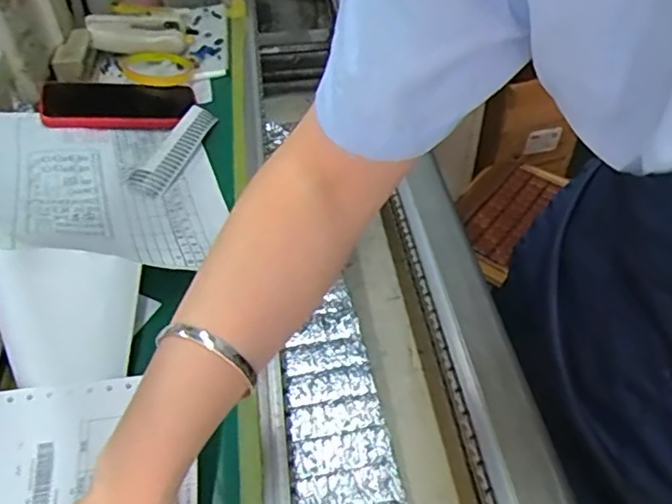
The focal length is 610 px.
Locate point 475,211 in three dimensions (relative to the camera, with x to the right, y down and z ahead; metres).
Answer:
(0.225, -0.066, 0.984)

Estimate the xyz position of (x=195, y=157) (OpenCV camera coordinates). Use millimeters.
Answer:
(-147, -99, 637)

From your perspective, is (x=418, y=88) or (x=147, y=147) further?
(x=147, y=147)

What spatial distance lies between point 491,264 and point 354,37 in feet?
2.239

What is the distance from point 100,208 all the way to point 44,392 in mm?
195

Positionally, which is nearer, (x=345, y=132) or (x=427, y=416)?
(x=345, y=132)

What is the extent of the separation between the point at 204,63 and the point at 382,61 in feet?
1.800

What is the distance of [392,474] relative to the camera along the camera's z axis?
503 mm

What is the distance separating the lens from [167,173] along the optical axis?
1.948 feet

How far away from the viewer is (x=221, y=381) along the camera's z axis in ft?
1.024

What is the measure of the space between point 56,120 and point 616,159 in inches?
21.32

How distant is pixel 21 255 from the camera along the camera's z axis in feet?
1.418

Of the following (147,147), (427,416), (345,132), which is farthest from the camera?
(147,147)

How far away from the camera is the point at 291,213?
12.84 inches

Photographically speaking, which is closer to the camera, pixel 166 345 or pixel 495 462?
pixel 166 345

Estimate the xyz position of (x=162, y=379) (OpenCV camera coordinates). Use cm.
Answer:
(-8.6, 6.3, 30.3)

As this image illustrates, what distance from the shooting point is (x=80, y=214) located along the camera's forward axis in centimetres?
53.4

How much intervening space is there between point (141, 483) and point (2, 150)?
0.420 m

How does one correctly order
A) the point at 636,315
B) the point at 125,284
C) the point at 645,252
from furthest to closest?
the point at 125,284 → the point at 636,315 → the point at 645,252

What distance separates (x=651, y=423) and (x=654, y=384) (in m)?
0.039

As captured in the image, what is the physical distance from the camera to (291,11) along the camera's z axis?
1.167 m

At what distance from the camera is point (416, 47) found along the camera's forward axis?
0.247 metres

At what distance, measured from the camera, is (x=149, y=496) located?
0.285 meters
